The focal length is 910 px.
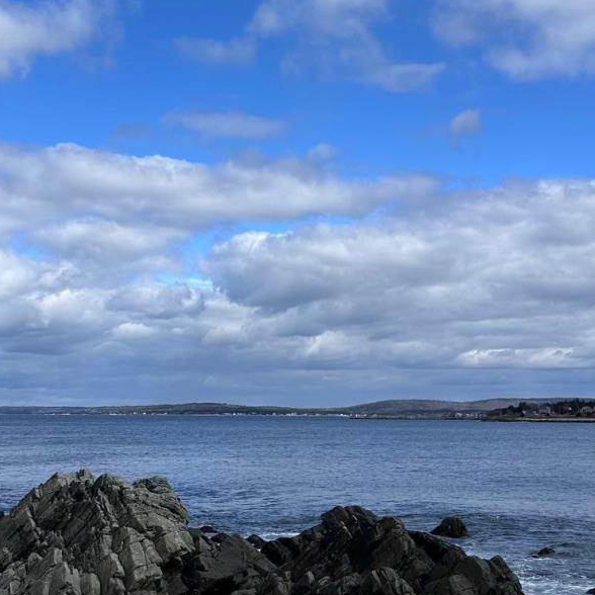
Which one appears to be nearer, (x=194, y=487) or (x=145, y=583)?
(x=145, y=583)

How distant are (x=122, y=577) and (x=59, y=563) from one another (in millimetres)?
1498

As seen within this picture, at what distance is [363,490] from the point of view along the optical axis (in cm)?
5404

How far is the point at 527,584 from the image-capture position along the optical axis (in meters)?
25.8

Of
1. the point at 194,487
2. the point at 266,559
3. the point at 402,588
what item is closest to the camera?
the point at 402,588

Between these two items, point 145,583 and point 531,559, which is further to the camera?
point 531,559

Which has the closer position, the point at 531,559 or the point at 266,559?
the point at 266,559

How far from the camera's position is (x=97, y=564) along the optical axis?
2107 centimetres

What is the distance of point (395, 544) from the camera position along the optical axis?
22159mm

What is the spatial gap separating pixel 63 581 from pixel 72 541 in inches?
100.0

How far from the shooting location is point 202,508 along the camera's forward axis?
4407cm

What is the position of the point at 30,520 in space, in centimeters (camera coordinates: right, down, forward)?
(-752, 634, 2517)

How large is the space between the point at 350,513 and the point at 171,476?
123 feet

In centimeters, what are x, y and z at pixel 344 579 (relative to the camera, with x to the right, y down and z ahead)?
(98, 595, 1889)

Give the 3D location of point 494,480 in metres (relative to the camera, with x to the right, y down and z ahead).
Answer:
(13.42, 12.63, 62.08)

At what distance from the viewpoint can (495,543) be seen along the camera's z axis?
34042 mm

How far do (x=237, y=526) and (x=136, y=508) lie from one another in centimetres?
1437

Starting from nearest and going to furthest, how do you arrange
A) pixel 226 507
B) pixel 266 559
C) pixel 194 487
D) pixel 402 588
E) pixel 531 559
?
pixel 402 588 → pixel 266 559 → pixel 531 559 → pixel 226 507 → pixel 194 487

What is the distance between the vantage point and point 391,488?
56.0 metres

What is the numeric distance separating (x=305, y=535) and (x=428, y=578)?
5.91 meters

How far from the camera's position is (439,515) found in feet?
140

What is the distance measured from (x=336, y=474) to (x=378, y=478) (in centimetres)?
359

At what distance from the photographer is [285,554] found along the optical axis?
25867 millimetres
